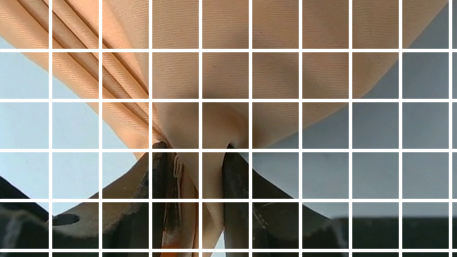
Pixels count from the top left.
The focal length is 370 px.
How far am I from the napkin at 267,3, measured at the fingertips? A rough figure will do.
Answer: About 7 cm from the napkin at 267,3.
